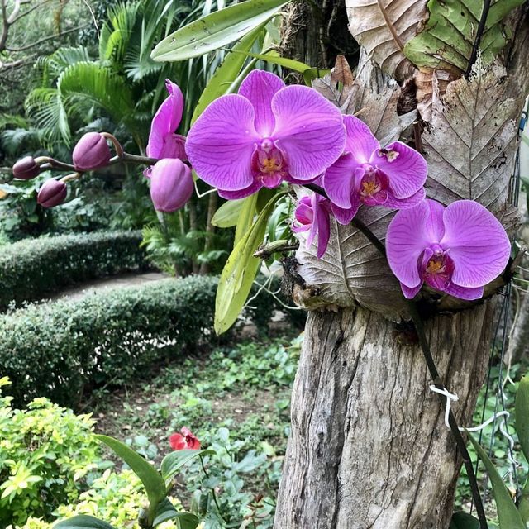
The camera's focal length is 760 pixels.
Q1. Which one is more distant from the lens: pixel (304, 294) or the purple orchid flower located at (265, 136)?
A1. Pixel (304, 294).

Q2. What is the depth value of the tree trunk located at (377, 422) in centimeters?
A2. Roughly 57.3 centimetres.

Q3. Distance from the dried leaf on trunk located at (474, 139) to the purple orchid flower located at (265, 136) in centimeters?
A3. Roughly 14.8 centimetres.

Q4. Between the white string located at (482, 426) and the tree trunk located at (377, 422), what's the distance in centimeters?
A4. Roughly 7.9 centimetres.

